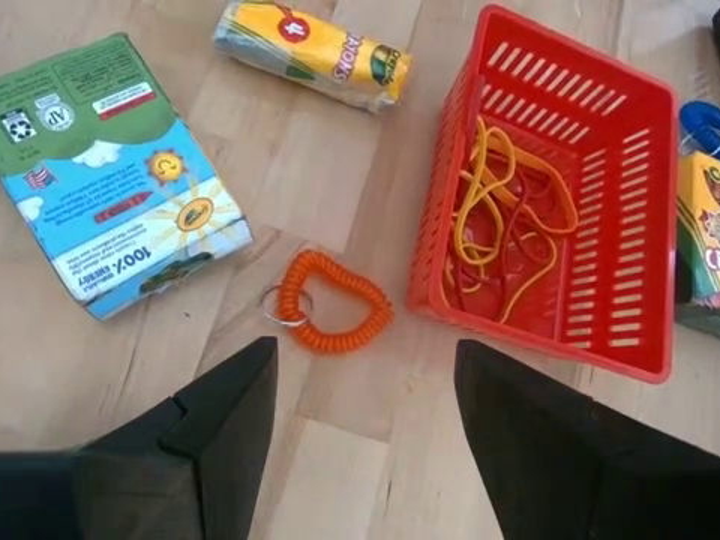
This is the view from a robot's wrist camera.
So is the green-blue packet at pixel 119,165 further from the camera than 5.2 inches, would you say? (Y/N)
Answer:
Y
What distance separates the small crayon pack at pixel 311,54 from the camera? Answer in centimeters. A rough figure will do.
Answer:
The depth is 23 centimeters.
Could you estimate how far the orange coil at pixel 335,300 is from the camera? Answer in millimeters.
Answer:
232 millimeters or so.
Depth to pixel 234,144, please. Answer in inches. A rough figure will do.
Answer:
I'd say 9 inches.
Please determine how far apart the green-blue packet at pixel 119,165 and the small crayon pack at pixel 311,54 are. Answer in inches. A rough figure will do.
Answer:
Just about 4 inches.
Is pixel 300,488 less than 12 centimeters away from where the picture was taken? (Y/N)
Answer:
N
